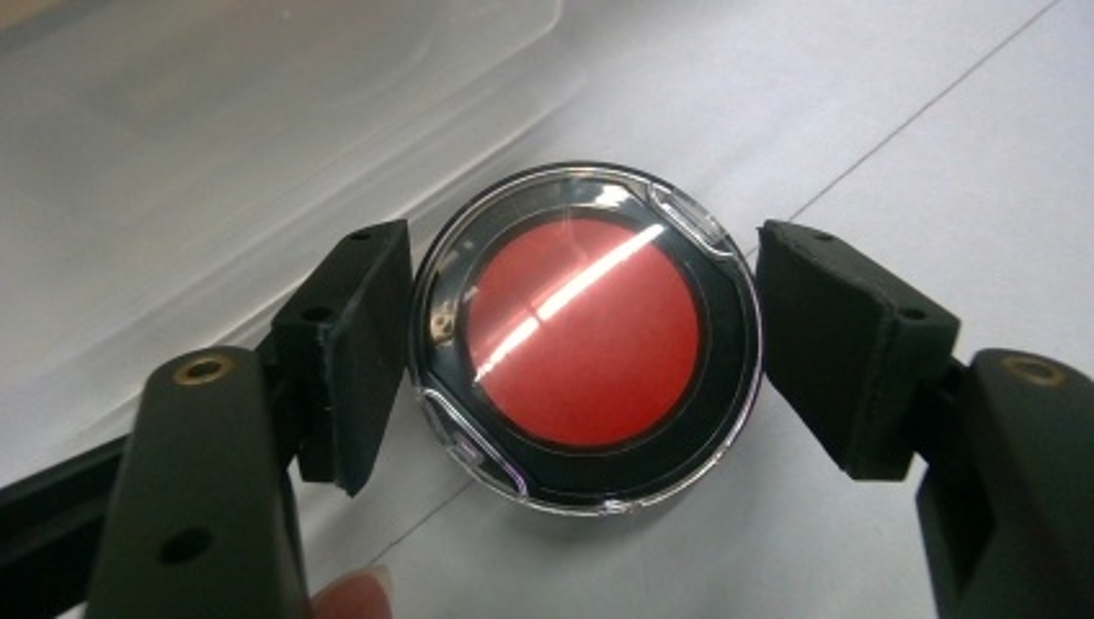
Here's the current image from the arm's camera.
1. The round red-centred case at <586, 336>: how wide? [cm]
5.4 centimetres
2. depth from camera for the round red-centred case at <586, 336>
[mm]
88 millimetres
